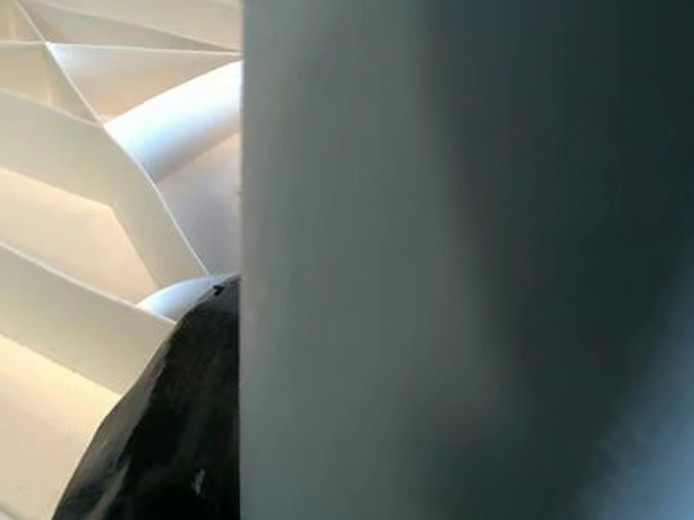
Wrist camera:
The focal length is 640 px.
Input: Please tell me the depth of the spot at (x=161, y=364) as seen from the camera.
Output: roughly 2.6 in
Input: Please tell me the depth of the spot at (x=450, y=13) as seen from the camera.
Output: roughly 1.7 in
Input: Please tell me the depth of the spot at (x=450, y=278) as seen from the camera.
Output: roughly 2.0 in
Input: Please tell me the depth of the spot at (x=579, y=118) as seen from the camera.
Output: roughly 1.7 in
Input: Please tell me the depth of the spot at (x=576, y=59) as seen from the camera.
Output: roughly 1.6 in
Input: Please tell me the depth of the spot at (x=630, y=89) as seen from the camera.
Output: roughly 1.6 in
